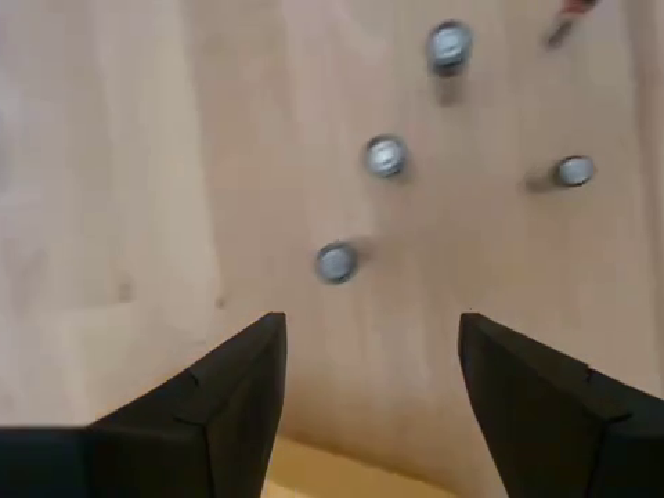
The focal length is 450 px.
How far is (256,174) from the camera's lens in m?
0.219

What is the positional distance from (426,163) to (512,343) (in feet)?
0.425

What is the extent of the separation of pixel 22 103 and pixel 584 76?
11.04 inches

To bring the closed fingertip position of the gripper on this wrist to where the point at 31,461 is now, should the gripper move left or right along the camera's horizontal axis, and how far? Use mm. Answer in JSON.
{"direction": "left", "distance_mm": 36}

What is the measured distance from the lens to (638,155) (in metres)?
0.182

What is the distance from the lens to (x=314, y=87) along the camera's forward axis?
0.691 ft

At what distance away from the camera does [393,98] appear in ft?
0.666

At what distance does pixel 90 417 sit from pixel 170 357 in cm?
6.2

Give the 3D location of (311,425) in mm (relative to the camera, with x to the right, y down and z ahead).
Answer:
(-10, 87, 219)

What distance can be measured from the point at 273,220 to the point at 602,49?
6.34 inches

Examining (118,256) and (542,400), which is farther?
(118,256)

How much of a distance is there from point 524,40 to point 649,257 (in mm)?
106

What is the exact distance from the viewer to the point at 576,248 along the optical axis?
18.9 centimetres

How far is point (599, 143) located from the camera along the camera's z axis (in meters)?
0.185

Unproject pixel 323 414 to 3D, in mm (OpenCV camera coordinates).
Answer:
(-4, 81, 218)

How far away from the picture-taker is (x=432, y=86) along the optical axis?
19.9 centimetres

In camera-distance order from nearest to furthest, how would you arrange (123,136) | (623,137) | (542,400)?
1. (542,400)
2. (623,137)
3. (123,136)

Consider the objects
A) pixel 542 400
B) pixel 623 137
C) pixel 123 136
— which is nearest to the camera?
pixel 542 400

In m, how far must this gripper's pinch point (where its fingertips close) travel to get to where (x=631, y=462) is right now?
0.061

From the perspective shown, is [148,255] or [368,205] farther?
[148,255]

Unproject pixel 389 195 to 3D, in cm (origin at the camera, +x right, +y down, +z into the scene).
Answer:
(2.6, -2.4, 20.6)

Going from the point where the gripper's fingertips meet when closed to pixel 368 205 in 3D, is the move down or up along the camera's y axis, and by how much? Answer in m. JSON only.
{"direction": "up", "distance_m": 0.040}

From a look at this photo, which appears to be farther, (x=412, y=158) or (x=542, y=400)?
(x=412, y=158)

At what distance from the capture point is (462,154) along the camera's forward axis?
197 mm

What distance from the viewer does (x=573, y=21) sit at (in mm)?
171

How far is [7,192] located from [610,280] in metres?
0.308

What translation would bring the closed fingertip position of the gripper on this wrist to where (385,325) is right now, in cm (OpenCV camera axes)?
(1.2, 1.6, 10.0)
